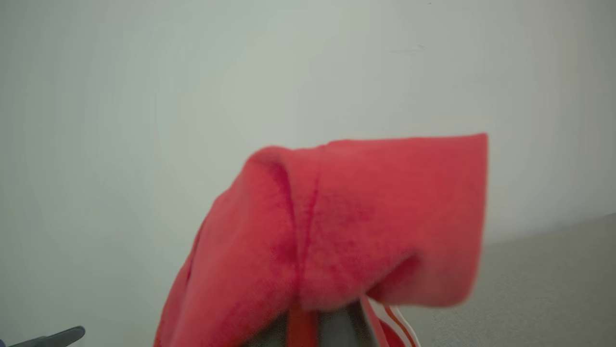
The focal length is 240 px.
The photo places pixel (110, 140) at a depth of 567 mm.
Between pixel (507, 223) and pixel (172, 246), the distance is 953 mm.
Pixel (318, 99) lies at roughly 574 mm from the camera.
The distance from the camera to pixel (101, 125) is 559 mm.
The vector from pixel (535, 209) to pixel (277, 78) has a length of 821 mm.
